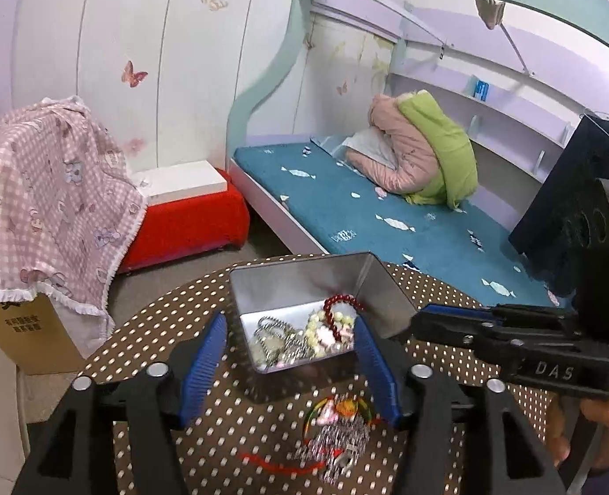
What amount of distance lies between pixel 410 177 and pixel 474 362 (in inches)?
42.52

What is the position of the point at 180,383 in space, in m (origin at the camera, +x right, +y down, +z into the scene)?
(-0.037, 0.041, 0.068)

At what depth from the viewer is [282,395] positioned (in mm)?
190

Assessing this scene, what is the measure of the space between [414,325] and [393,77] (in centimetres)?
203.4

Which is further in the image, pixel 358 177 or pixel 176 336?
pixel 358 177

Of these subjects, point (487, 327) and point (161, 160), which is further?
point (161, 160)

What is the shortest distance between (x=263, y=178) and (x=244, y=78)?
568mm

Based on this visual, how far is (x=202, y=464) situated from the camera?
139mm

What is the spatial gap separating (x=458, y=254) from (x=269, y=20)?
141.3cm

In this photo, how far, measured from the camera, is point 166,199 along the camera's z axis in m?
1.018

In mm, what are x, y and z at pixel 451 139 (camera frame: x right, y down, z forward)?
(734, -535, 1127)

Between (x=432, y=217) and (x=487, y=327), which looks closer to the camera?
(x=487, y=327)

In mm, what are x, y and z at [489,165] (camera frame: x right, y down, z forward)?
(1115, -488, 1293)

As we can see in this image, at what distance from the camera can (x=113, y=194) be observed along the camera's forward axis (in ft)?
2.732

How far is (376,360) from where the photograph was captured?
0.086 m

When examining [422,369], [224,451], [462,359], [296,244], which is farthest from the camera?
[296,244]

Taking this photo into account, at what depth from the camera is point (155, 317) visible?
23.1 centimetres

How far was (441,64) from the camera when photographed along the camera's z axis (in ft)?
4.320

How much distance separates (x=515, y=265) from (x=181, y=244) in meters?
1.576

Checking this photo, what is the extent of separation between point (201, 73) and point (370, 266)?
125.9 cm

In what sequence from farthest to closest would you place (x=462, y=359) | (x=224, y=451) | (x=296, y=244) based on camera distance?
(x=296, y=244)
(x=462, y=359)
(x=224, y=451)

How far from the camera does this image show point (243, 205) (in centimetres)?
123.6

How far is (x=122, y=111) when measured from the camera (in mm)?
907
